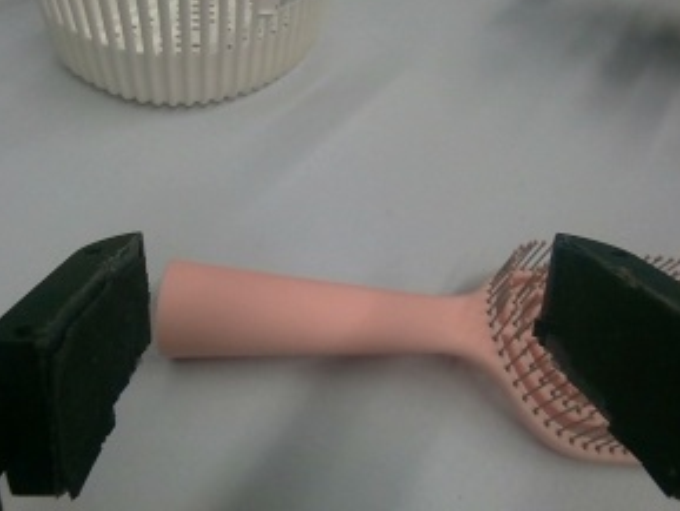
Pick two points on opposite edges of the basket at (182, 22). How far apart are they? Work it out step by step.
Physical span ≈ 12.8 cm
Opposite edges: (48, 25), (318, 25)
Apparent span = 318 − 48 = 270 px
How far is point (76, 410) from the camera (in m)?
0.070
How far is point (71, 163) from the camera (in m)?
0.217
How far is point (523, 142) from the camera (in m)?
0.267
